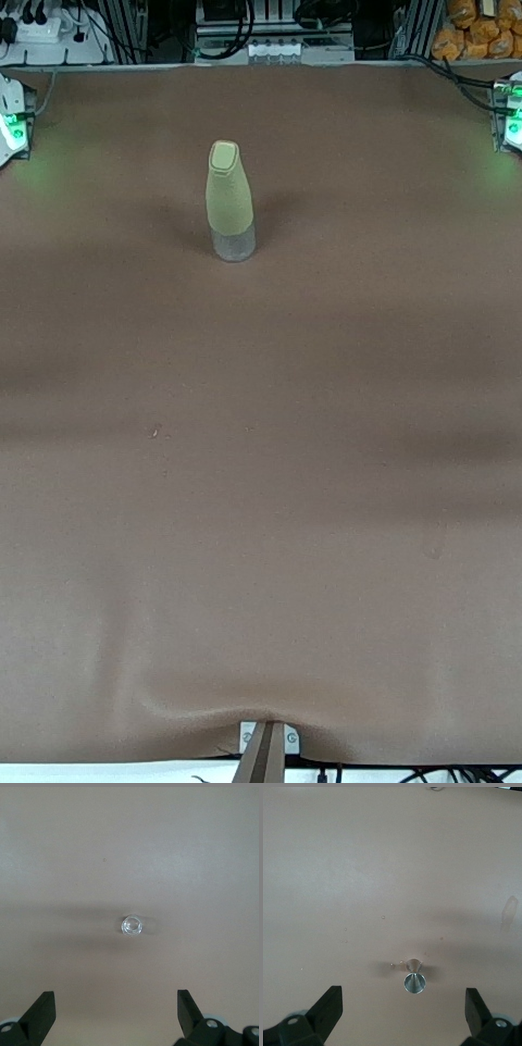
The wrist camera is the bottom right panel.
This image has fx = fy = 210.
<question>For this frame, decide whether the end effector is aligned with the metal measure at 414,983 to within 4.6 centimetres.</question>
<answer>no</answer>
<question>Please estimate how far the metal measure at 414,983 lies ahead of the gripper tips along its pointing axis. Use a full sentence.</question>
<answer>For the fingertips to be even with the metal measure at 414,983, the arm must advance 12.0 inches.</answer>
